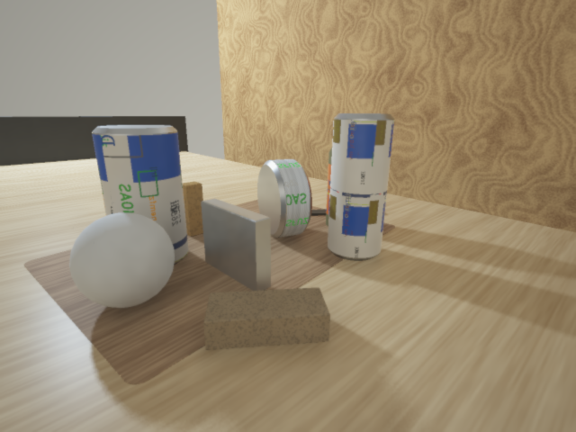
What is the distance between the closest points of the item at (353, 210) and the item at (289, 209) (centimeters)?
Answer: 2.0 cm
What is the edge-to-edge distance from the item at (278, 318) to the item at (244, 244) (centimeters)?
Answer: 2.8 cm
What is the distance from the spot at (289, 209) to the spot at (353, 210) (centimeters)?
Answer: 6.5 cm
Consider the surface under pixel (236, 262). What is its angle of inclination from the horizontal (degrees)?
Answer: 90 deg
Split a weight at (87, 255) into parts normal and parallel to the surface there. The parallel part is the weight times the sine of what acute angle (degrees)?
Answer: 63 deg
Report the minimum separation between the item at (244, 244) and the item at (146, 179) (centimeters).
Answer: 2.0 cm
